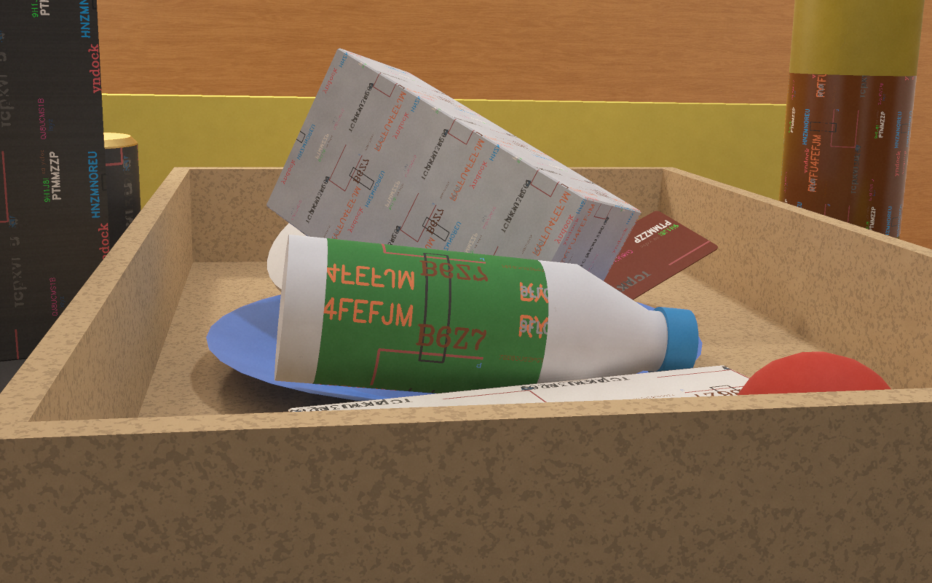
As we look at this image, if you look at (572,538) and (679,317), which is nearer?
(572,538)

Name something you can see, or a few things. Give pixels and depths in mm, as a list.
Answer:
- bottle (461, 321): 428 mm

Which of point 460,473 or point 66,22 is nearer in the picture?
point 460,473

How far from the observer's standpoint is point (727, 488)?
30.8 centimetres

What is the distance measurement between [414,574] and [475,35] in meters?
3.697

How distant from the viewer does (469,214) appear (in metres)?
0.530

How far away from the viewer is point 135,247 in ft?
1.709

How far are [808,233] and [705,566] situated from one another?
1.267 ft

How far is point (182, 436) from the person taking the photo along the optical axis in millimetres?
278

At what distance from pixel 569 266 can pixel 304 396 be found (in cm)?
15.8

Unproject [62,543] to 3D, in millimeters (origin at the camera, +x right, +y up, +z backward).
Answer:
(-102, -64, -279)

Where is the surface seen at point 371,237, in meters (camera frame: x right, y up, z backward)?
(-0.048, 0.028, -0.560)

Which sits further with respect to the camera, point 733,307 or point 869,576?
point 733,307

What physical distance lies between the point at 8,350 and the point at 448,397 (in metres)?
0.298

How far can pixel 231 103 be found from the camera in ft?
3.286

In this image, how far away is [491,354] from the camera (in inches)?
17.04

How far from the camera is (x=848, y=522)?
317 millimetres

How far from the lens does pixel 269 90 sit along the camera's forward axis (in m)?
3.651
